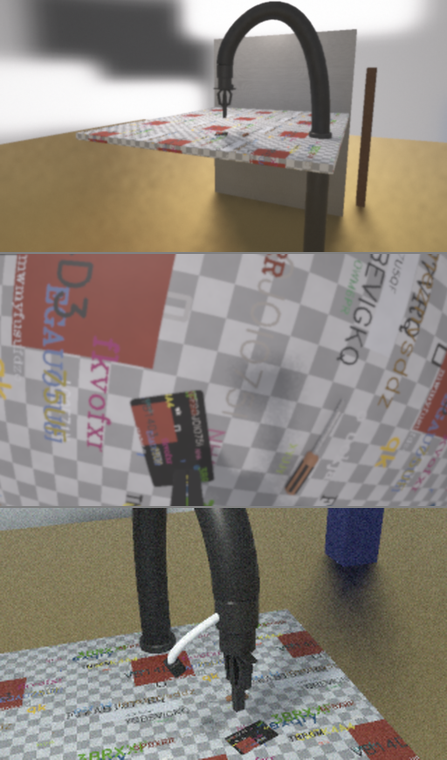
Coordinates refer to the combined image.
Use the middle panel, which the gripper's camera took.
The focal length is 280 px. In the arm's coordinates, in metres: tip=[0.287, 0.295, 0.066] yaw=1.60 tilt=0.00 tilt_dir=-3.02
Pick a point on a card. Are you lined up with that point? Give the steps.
Card: at (174, 435)
Where the gripper would land: (187, 421)
Gap right in the picture ≈ -0.009 m
Gap up in the picture ≈ -0.012 m
Picture right, in the arm's axes = (cos(yaw), sin(yaw)) = (cos(1.60), sin(1.60)) = (-0.029, 1.000)
Picture up, in the arm's axes = (-sin(yaw), cos(yaw)) = (-1.000, -0.029)
Move = gap right · picture right + gap up · picture up = -0.009 · (-0.029, 1.000) + (-0.012) · (-1.000, -0.029) = (0.012, -0.009) m
Goal = tip + move = (0.287, 0.295) + (0.012, -0.009) = (0.299, 0.286) m
Distance to move = √(0.012² + (-0.009)²) = 0.015 m
Lined up (within 0.02 m)? 0.015 < 0.02, so yes
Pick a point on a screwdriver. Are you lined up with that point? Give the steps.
Screwdriver: at (312, 456)
Where the gripper would land: (187, 421)
Gap right in the picture ≈ 0.103 m
Gap up in the picture ≈ -0.028 m
Picture right, in the arm's axes = (cos(yaw), sin(yaw)) = (cos(1.60), sin(1.60)) = (-0.029, 1.000)
Picture up, in the arm's axes = (-sin(yaw), cos(yaw)) = (-1.000, -0.029)
Move = gap right · picture right + gap up · picture up = 0.103 · (-0.029, 1.000) + (-0.028) · (-1.000, -0.029) = (0.025, 0.104) m
Goal = tip + move = (0.287, 0.295) + (0.025, 0.104) = (0.312, 0.399) m
Distance to move = √(0.025² + 0.104²) = 0.107 m
Lined up (within 0.02 m)? 0.107 ≥ 0.02, so no
